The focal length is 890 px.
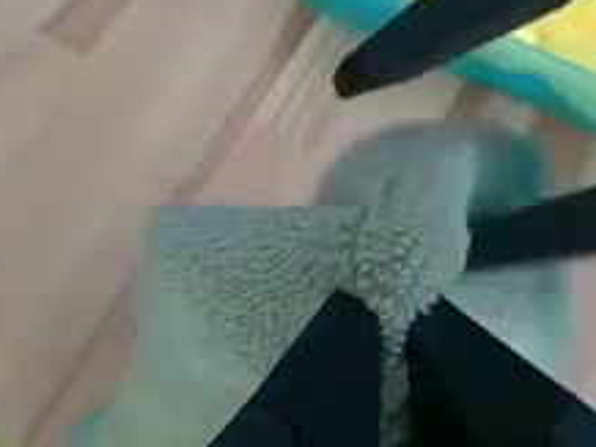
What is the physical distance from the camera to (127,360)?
1.442 ft

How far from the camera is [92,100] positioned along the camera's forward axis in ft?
1.550

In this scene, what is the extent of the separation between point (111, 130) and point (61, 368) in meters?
0.125

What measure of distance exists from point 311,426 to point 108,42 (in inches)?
17.25

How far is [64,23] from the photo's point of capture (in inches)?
18.98

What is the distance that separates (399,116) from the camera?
0.483m

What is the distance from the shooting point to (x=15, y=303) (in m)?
0.443

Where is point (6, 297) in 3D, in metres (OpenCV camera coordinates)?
(-0.143, 0.036, 0.442)

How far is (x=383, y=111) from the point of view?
1.586 ft

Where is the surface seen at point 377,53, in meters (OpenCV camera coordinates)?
(0.015, -0.032, 0.165)

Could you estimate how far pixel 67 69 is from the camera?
18.71 inches

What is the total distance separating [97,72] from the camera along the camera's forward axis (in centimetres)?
47.6

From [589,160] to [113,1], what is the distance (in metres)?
0.275

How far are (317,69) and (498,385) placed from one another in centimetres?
41.9

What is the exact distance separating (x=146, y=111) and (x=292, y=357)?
0.401 metres

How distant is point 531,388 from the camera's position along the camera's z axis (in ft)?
0.256

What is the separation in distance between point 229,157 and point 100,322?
10.7 cm

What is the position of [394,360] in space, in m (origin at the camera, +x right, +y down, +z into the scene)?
(0.010, 0.014, 0.091)
